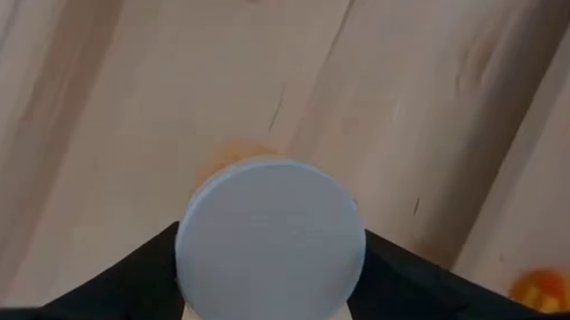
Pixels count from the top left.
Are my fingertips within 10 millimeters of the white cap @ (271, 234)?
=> nope
